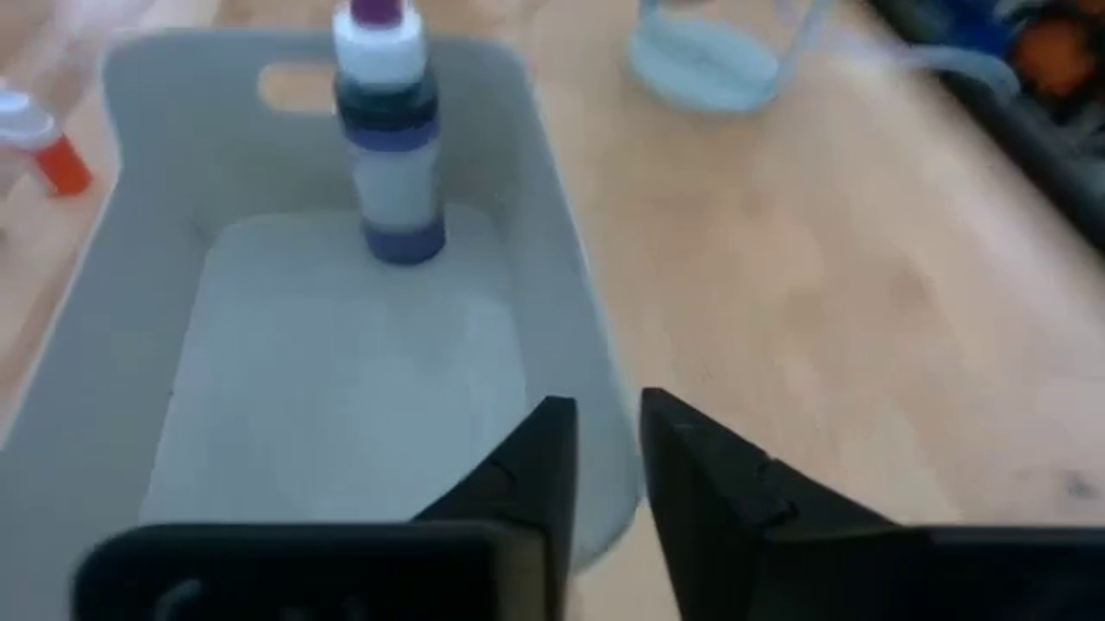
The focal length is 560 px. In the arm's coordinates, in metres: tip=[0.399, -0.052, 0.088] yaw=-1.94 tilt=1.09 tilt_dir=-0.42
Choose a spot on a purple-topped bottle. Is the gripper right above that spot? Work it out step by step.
Purple-topped bottle: pixel (385, 88)
Spot straight below the gripper: (557, 557)
Error right in the image: about -0.065 m
Error up in the image: about 0.109 m
Image right, in the arm's axes = (cos(yaw), sin(yaw)) = (cos(-1.94), sin(-1.94)) = (-0.361, -0.933)
Image up, in the arm's axes = (-sin(yaw), cos(yaw)) = (0.933, -0.361)
Move = error right * image right + error up * image up = -0.065 * (-0.361, -0.933) + 0.109 * (0.933, -0.361) = (0.125, 0.021) m
Target = tip + move = (0.399, -0.052) + (0.125, 0.021) = (0.524, -0.031) m
Length of the move = sqrt(0.125^2 + 0.021^2) = 0.127 m
Lined up (within 0.02 m)? 0.127 >= 0.02, so no
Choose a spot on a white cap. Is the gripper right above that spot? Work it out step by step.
White cap: pixel (28, 126)
Spot straight below the gripper: (557, 557)
Error right in the image: about -0.219 m
Error up in the image: about 0.144 m
Image right, in the arm's axes = (cos(yaw), sin(yaw)) = (cos(-1.94), sin(-1.94)) = (-0.361, -0.933)
Image up, in the arm's axes = (-sin(yaw), cos(yaw)) = (0.933, -0.361)
Move = error right * image right + error up * image up = -0.219 * (-0.361, -0.933) + 0.144 * (0.933, -0.361) = (0.213, 0.152) m
Target = tip + move = (0.399, -0.052) + (0.213, 0.152) = (0.612, 0.100) m
Length of the move = sqrt(0.213^2 + 0.152^2) = 0.262 m
Lined up (within 0.02 m)? 0.262 >= 0.02, so no
